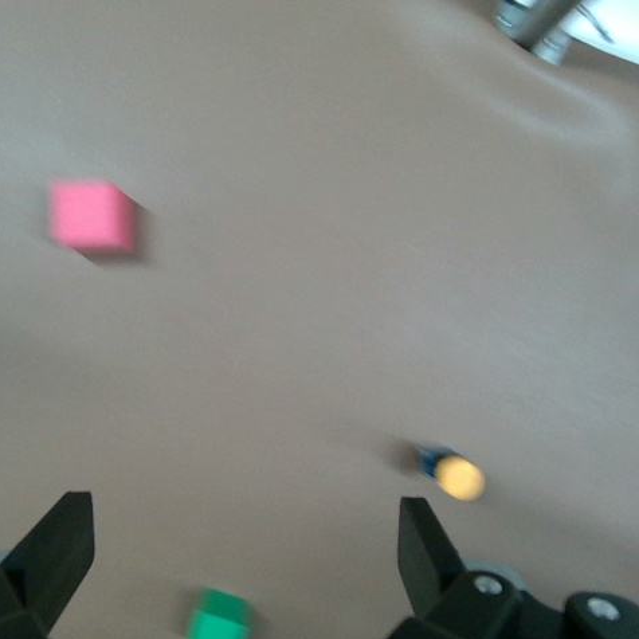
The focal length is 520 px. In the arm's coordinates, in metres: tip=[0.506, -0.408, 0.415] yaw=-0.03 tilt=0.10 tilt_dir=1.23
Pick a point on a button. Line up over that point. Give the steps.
Button: pixel (457, 474)
Spot straight below the gripper: (260, 386)
Error right in the image ≈ 0.196 m
Error up in the image ≈ -0.086 m
Image right, in the arm's axes = (cos(yaw), sin(yaw)) = (cos(-0.03), sin(-0.03)) = (1.000, -0.030)
Image up, in the arm's axes = (-sin(yaw), cos(yaw)) = (0.030, 1.000)
Move = error right * image right + error up * image up = 0.196 * (1.000, -0.030) + (-0.086) * (0.030, 1.000) = (0.193, -0.092) m
Goal = tip + move = (0.506, -0.408) + (0.193, -0.092) = (0.699, -0.500) m
Length of the move = sqrt(0.193^2 + (-0.092)^2) = 0.214 m
Lined up before the move (within 0.02 m)? 0.214 >= 0.02, so no
